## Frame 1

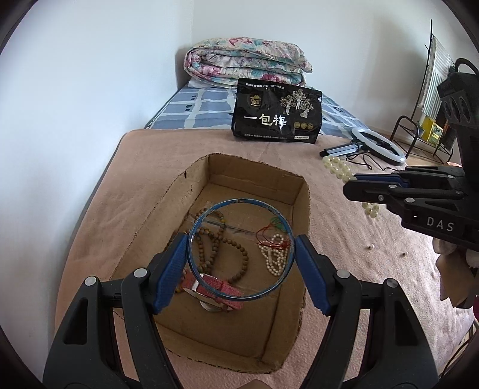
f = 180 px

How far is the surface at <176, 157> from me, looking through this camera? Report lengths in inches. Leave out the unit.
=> 15
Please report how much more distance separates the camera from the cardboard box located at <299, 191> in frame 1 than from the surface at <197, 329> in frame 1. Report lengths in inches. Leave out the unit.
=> 5
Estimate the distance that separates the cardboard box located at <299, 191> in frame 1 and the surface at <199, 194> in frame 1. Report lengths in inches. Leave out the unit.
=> 6
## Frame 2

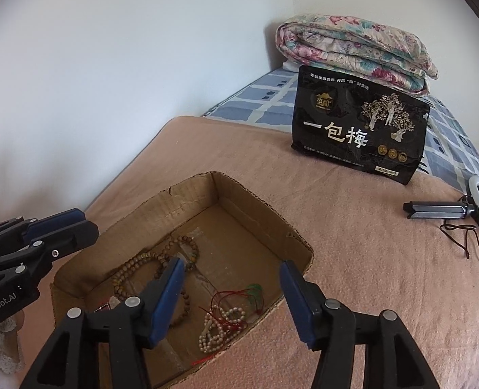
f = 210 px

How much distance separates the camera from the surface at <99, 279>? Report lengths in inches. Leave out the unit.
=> 8
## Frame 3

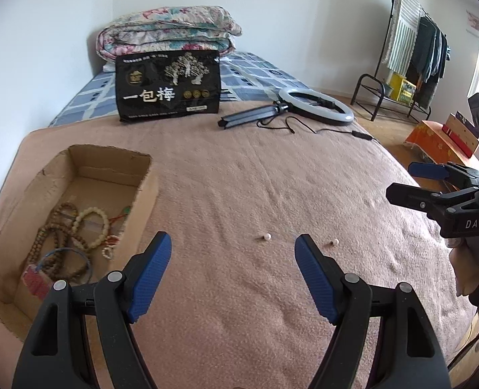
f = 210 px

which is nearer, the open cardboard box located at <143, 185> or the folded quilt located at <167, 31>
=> open cardboard box
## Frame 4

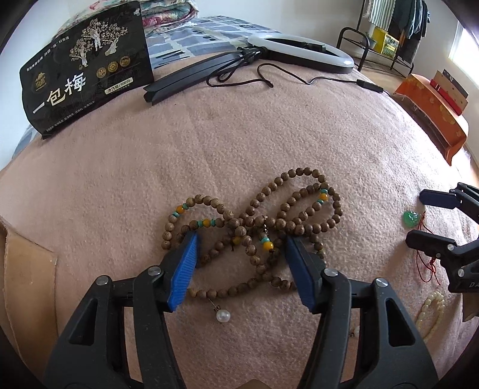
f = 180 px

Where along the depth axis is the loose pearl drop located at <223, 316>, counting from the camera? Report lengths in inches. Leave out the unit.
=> 4
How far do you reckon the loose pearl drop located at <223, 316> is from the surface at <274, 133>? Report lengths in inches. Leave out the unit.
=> 6
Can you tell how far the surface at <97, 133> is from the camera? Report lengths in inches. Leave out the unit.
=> 7
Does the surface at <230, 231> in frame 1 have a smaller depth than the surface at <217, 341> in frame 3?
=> No.
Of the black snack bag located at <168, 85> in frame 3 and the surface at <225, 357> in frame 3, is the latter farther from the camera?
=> No.
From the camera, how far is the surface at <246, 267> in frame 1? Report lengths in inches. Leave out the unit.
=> 8
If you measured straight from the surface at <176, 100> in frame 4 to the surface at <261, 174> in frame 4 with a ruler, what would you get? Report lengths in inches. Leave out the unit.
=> 6
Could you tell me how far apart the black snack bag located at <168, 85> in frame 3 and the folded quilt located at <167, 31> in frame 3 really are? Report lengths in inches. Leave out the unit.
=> 27
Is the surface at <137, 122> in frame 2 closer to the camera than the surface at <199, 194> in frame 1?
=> No.
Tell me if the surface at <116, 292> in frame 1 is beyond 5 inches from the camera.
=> No.
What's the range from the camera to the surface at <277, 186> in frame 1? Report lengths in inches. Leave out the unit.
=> 11
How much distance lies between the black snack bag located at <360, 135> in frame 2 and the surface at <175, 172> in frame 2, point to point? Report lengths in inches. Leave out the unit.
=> 13
